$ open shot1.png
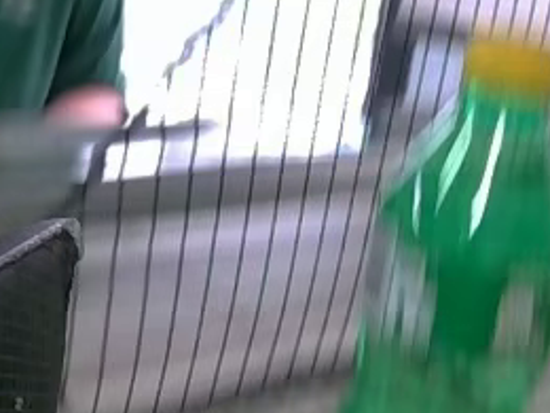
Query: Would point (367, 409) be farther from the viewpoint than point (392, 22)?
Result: no
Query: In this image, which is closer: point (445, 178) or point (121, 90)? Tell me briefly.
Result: Point (445, 178) is the nearer one.
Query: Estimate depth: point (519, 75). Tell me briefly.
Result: About 24.0 cm.
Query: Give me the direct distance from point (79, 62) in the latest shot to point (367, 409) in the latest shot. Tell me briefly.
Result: Around 70.2 cm.
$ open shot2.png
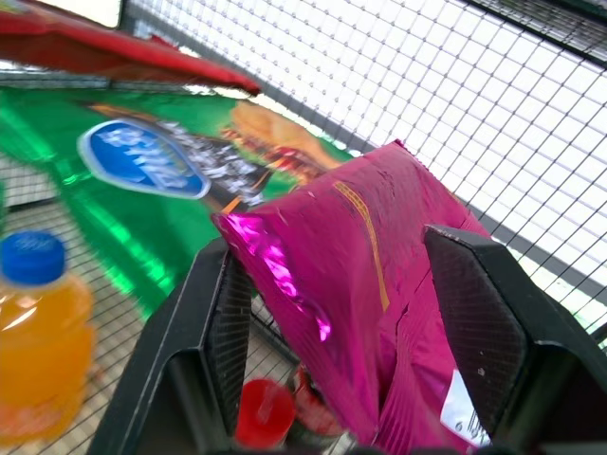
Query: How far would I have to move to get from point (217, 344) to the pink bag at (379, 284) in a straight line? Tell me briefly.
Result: Straight line: 6.4 cm.
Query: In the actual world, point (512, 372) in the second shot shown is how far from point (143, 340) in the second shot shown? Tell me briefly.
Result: ~6.4 cm
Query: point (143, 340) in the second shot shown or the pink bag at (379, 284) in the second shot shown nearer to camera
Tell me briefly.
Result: I'd say point (143, 340) in the second shot shown.
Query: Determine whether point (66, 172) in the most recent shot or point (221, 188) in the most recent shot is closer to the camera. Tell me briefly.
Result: I'd say point (66, 172) in the most recent shot.
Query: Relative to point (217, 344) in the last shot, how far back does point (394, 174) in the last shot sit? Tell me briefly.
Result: It's 9.2 cm deeper.
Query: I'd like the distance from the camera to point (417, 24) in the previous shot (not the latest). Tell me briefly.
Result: Close to 94.1 cm.
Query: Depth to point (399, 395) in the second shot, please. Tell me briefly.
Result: Somewhere near 10.5 cm.
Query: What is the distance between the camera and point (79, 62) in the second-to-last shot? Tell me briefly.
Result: Roughly 88.4 cm.
